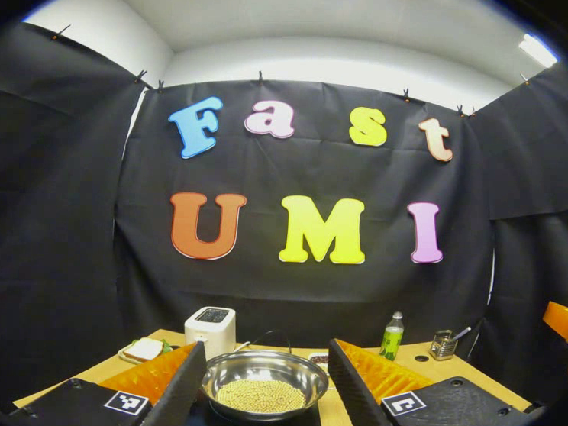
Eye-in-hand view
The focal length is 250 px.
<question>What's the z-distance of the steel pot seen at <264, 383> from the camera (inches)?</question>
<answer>16.3 in</answer>
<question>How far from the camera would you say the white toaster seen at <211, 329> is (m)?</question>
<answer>0.548 m</answer>
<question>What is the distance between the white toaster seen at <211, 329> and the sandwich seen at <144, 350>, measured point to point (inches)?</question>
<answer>9.1 in</answer>
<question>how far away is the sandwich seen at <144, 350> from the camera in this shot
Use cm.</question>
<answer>49.9 cm</answer>
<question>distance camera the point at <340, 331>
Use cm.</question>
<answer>82.4 cm</answer>
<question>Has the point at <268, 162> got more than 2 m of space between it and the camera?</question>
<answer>no</answer>
